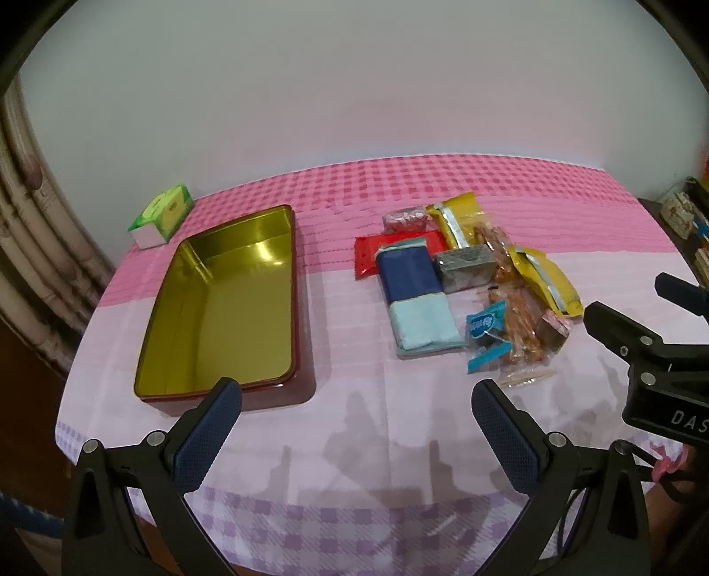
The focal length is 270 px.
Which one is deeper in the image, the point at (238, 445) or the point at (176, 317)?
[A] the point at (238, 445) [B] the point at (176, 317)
B

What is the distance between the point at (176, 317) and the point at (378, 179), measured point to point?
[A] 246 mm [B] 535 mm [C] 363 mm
C

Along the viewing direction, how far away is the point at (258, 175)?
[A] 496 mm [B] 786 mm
A

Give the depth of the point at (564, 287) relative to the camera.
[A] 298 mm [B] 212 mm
B

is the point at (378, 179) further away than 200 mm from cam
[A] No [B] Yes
B

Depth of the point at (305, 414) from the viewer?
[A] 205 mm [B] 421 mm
A

